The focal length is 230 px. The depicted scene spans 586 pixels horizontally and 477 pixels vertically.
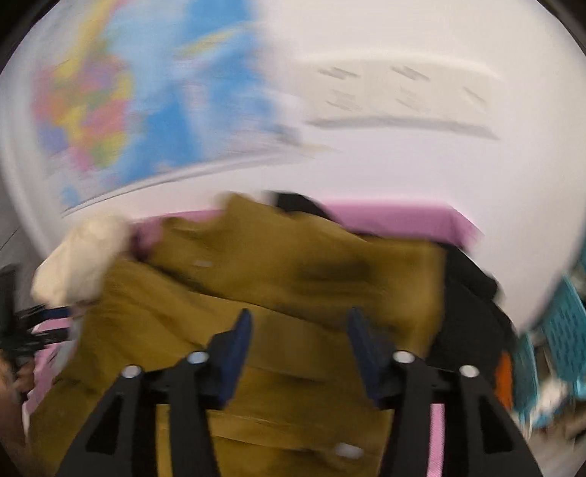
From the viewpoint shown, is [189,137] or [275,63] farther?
[189,137]

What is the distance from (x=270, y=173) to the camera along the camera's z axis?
1.102 ft

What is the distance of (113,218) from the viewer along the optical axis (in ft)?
1.306

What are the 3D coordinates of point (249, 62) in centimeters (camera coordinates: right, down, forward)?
(-5.6, -22.6, 24.1)

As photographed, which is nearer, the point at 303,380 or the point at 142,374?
the point at 142,374

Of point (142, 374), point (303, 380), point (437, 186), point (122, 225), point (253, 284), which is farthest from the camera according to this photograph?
point (122, 225)

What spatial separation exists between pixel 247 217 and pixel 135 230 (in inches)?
14.24

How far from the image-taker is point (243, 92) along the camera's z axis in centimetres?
26.9

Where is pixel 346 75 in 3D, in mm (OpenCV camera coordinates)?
(61, -193, 228)

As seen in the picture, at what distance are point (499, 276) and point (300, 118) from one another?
1.469 feet

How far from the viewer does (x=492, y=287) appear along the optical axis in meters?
0.212

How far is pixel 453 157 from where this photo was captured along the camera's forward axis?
250 mm

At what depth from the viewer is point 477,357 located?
5.50 inches

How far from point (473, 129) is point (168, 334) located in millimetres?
424

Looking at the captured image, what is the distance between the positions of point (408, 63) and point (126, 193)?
1.825ft

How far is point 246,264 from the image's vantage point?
23.5 cm

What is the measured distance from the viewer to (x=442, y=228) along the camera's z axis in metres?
0.295

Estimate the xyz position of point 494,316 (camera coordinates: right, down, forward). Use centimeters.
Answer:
(20.1, 7.4, 16.5)

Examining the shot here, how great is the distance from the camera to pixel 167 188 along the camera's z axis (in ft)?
1.296

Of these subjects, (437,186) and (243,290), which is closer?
(243,290)

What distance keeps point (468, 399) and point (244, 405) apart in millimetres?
146

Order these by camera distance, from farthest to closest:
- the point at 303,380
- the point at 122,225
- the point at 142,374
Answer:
the point at 122,225 → the point at 303,380 → the point at 142,374

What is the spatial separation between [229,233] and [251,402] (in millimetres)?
178
